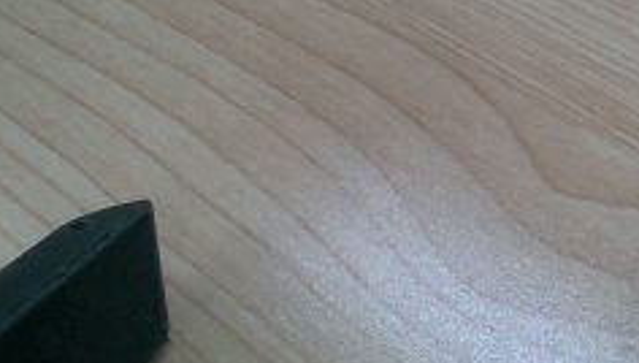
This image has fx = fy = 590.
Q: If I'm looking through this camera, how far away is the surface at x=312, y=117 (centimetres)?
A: Approximately 11.9 cm.
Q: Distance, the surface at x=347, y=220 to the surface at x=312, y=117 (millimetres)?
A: Approximately 23 mm.
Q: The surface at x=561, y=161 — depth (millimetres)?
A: Approximately 108 mm.
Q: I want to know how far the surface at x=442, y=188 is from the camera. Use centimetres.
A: Approximately 10.9 cm.
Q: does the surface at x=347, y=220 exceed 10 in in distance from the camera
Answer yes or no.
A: No.
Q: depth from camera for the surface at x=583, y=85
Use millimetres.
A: Approximately 115 mm.
